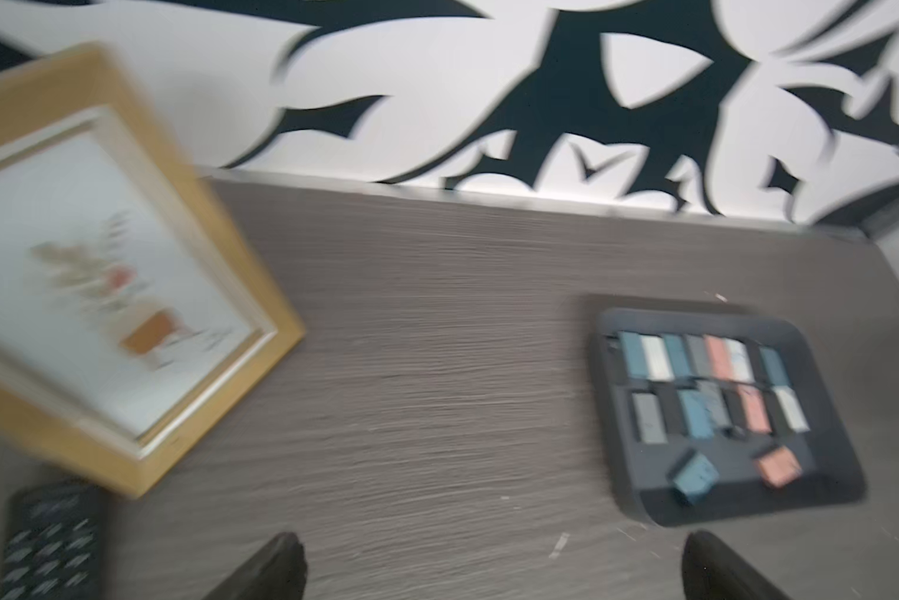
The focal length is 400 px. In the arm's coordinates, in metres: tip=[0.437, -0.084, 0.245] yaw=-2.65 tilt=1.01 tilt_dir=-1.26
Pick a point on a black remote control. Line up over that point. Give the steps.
Black remote control: at (44, 594)
Going straight down, the gripper lands at: (400, 570)
Offset right in the image ≈ -0.196 m
Offset up in the image ≈ -0.011 m
Image right, in the arm's axes = (cos(yaw), sin(yaw)) = (cos(-2.65), sin(-2.65)) = (-0.882, -0.472)
Image up, in the arm's axes = (-sin(yaw), cos(yaw)) = (0.472, -0.882)
Move = offset right × image right + offset up × image up = -0.196 × (-0.882, -0.472) + (-0.011) × (0.472, -0.882) = (0.168, 0.102) m
Target = tip + move = (0.437, -0.084) + (0.168, 0.102) = (0.605, 0.018) m
Distance to move = √(0.168² + 0.102²) = 0.197 m
Already lined up (within 0.02 m)? 0.197 ≥ 0.02, so no
